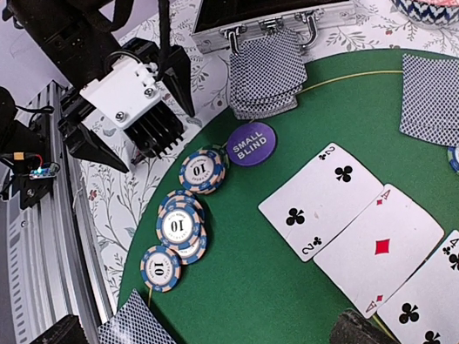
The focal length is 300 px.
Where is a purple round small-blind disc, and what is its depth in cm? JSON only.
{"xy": [251, 144], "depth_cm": 26.4}
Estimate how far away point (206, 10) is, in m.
0.377
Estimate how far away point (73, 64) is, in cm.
21.1
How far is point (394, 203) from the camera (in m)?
0.188
